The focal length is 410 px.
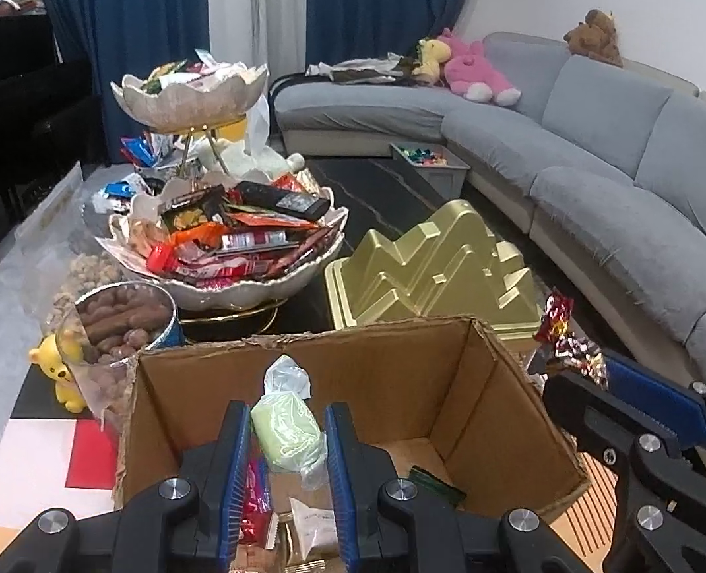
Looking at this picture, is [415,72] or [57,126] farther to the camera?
[415,72]

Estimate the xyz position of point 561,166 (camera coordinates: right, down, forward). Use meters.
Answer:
(0.689, -0.389, 1.155)

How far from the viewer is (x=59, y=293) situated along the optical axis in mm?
348

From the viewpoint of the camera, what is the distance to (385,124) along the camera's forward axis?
174.0cm

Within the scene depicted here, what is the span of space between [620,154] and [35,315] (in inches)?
75.69

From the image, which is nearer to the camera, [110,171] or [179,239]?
[179,239]

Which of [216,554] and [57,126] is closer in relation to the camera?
[216,554]

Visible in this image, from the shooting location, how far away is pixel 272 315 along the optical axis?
1.574 feet

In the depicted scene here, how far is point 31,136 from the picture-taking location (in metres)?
1.30

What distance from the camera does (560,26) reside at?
1818 millimetres

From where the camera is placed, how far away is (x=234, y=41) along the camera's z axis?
1.99m

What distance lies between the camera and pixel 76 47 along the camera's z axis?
1735 mm

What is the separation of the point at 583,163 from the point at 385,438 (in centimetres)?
140.4

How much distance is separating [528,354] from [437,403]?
0.379 ft

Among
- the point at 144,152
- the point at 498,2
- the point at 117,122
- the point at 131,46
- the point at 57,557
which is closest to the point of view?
the point at 57,557

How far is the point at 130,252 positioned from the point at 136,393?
0.802 feet

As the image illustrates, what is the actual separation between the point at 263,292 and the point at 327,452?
11.05 inches

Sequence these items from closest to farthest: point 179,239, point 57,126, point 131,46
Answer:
point 179,239 → point 57,126 → point 131,46

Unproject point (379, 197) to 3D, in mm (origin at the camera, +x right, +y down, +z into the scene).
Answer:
(55, -179, 806)

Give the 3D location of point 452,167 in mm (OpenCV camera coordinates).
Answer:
(424, -495, 1612)

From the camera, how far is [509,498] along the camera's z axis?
0.24 m

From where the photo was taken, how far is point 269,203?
477mm

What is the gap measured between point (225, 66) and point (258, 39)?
196.5cm
